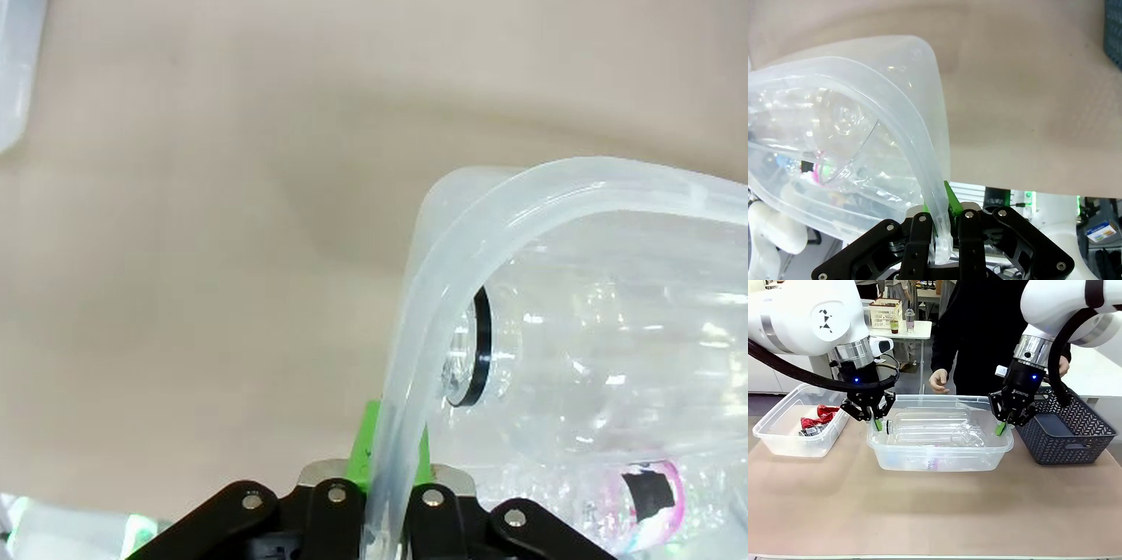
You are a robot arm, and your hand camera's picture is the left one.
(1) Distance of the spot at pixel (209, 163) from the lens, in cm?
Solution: 28 centimetres
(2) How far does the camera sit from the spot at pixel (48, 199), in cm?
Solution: 27 centimetres
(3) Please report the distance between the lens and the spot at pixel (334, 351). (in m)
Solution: 0.33 metres
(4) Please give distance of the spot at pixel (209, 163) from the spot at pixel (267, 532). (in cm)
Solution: 23 centimetres
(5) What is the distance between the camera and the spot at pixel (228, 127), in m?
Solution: 0.28 metres
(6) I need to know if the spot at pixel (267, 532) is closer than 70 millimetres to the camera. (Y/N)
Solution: N
